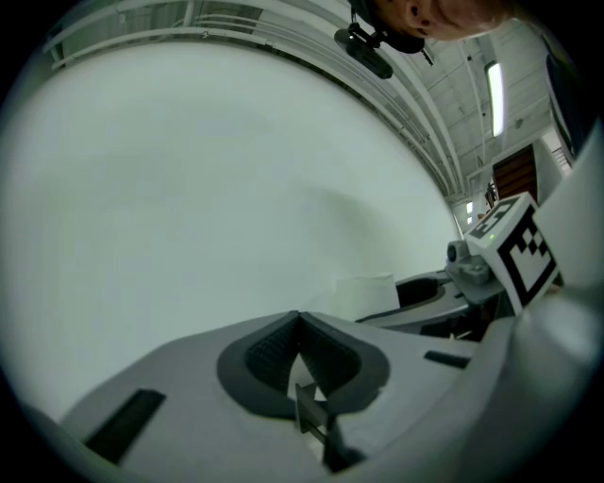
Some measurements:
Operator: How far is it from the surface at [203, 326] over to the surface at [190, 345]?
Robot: around 0.082m
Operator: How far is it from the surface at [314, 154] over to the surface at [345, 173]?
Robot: around 0.082m
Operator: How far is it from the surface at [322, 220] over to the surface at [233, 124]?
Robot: around 0.228m
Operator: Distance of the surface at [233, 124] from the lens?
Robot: around 0.190m
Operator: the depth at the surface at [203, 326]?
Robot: around 0.107m
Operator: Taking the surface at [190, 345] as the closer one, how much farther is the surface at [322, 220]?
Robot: around 0.168m
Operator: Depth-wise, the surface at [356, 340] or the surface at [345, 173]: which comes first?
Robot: the surface at [356, 340]
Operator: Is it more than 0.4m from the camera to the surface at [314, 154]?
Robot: no
